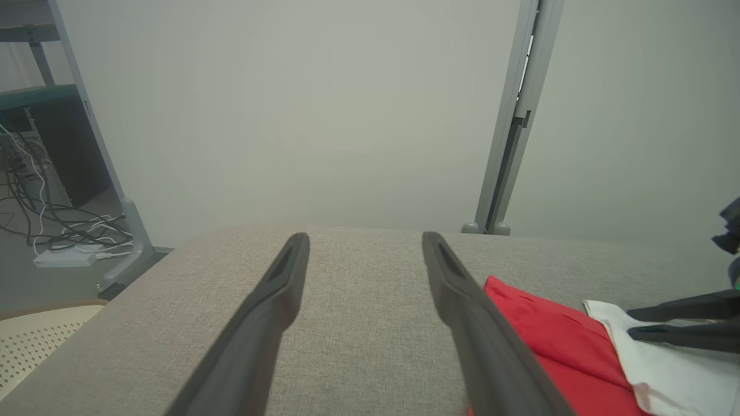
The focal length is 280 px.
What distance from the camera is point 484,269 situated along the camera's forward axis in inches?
12.70

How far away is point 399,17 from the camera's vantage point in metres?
0.514

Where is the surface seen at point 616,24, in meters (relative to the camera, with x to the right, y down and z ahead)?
(0.441, -0.353, 0.481)

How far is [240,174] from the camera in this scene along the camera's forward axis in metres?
0.707

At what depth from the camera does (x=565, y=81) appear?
53.7 cm

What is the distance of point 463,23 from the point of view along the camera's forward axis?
1.666 feet

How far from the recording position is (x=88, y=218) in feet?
3.607

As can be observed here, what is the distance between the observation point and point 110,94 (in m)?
0.648

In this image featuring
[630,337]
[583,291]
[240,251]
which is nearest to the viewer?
[630,337]

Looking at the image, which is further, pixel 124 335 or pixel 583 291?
pixel 583 291

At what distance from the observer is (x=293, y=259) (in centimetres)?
8.7

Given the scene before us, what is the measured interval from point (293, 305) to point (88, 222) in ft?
4.858

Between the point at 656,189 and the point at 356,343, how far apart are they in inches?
29.89

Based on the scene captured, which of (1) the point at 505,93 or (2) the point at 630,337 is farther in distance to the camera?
(1) the point at 505,93

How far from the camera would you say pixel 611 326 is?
0.241 m

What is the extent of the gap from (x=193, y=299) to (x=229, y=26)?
55.3cm

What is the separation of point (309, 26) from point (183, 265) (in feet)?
1.596

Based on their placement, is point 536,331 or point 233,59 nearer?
point 536,331

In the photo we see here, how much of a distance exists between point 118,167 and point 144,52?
0.330m

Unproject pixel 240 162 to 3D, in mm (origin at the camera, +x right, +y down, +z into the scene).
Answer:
(-323, -144, 692)

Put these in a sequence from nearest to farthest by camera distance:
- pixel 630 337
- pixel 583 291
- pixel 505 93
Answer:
pixel 630 337 → pixel 583 291 → pixel 505 93

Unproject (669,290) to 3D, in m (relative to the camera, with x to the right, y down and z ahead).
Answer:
(0.323, 0.077, 0.292)

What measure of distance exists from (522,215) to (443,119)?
11.98 inches
